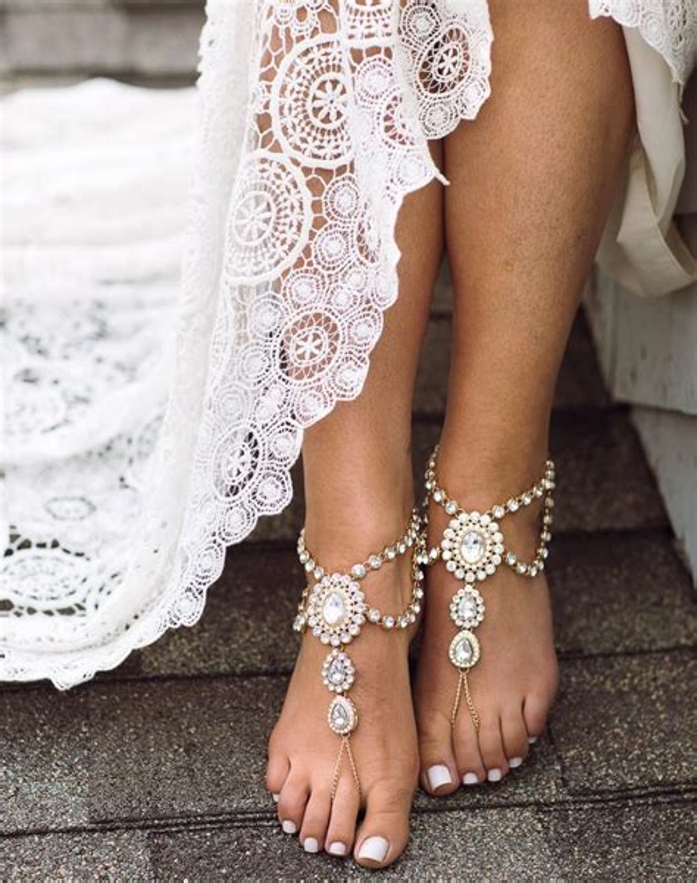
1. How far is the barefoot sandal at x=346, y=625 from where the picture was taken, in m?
1.156m
